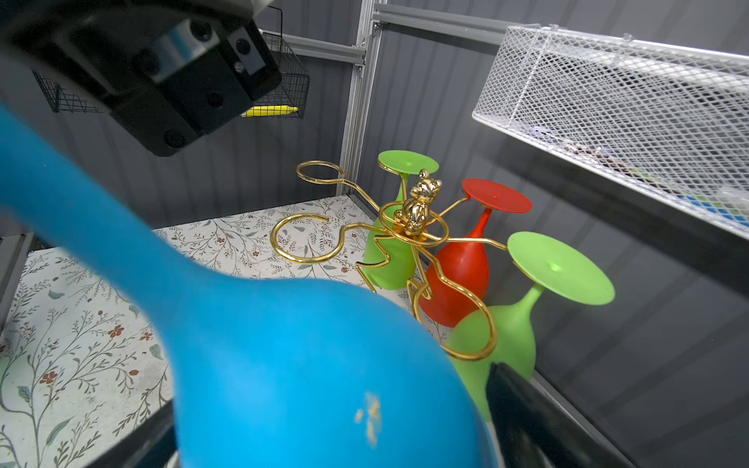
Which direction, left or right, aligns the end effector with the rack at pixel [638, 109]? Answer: Right.
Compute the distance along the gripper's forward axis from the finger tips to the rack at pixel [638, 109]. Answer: Roughly 229 mm.
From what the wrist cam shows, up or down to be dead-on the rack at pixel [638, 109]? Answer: Up.
